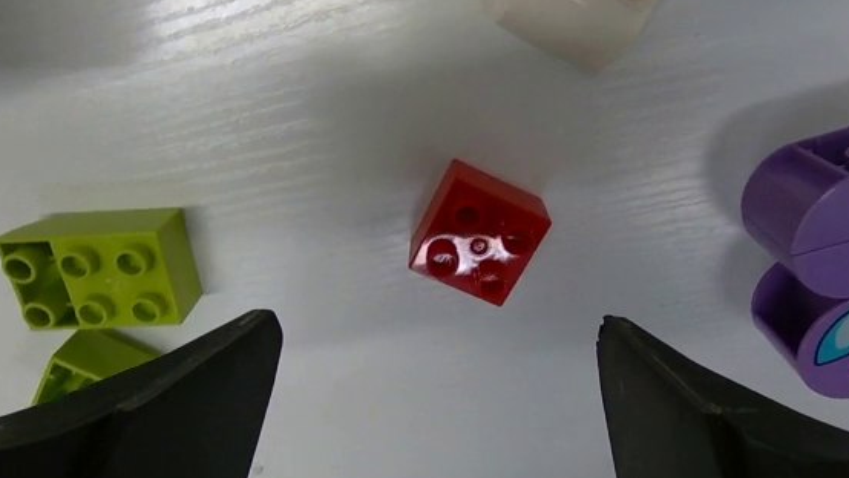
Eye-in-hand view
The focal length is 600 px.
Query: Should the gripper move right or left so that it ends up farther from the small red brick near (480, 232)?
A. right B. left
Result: B
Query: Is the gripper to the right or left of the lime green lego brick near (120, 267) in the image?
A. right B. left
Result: A
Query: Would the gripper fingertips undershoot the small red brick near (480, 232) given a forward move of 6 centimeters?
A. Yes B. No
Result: B
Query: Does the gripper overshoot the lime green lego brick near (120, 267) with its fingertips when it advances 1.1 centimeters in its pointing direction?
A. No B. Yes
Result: A
